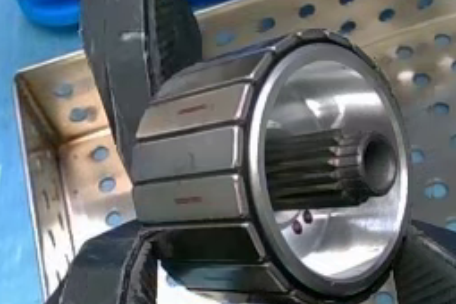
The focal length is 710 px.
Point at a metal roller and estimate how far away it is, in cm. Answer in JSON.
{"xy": [270, 163], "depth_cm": 8.4}
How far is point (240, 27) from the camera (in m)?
0.242
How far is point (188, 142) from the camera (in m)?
0.083
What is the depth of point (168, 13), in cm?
12.7
